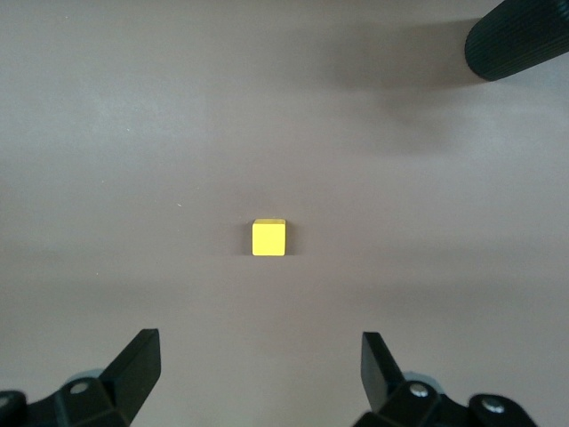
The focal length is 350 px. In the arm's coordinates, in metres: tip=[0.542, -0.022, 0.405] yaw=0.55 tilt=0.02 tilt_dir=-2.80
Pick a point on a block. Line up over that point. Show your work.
Block: at (268, 237)
Spot straight below the gripper: (282, 228)
Offset right in the image ≈ -0.020 m
Offset up in the image ≈ -0.012 m
Image right, in the arm's axes = (cos(yaw), sin(yaw)) = (cos(0.55), sin(0.55)) = (0.853, 0.523)
Image up, in the arm's axes = (-sin(yaw), cos(yaw)) = (-0.523, 0.853)
Move = offset right × image right + offset up × image up = -0.020 × (0.853, 0.523) + (-0.012) × (-0.523, 0.853) = (-0.011, -0.021) m
Goal = tip + move = (0.542, -0.022) + (-0.011, -0.021) = (0.531, -0.043) m
Distance to move = √((-0.011)² + (-0.021)²) = 0.024 m
Lined up before the move (within 0.02 m)? 0.024 ≥ 0.02, so no
